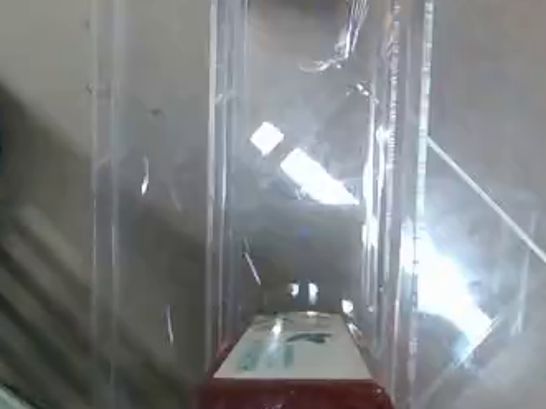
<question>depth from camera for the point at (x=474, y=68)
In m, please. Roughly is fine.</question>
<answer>0.36 m</answer>
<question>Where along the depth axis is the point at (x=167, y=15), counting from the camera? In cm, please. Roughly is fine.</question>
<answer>37 cm</answer>
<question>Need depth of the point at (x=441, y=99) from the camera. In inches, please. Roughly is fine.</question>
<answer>14 in</answer>
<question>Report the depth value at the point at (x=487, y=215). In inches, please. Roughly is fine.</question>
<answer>14 in</answer>
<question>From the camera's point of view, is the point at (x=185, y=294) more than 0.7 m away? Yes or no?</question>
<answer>No</answer>
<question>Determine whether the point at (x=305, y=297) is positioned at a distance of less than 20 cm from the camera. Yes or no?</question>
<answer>No</answer>
